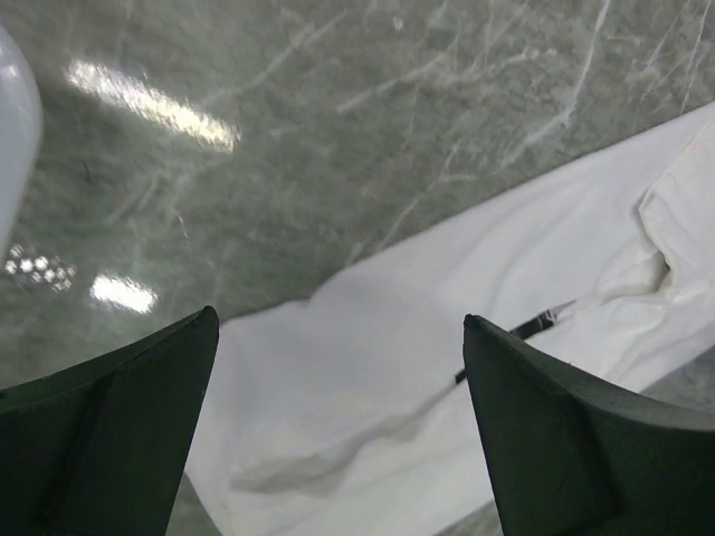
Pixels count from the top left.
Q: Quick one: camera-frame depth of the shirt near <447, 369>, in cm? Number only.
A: 33.2
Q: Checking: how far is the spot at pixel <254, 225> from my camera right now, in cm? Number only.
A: 26.7
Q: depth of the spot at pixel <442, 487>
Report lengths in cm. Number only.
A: 35.5
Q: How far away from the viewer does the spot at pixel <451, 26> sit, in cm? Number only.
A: 28.1
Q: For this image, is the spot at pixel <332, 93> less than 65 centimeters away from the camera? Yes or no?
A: yes
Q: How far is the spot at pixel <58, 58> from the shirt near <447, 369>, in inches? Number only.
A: 12.1
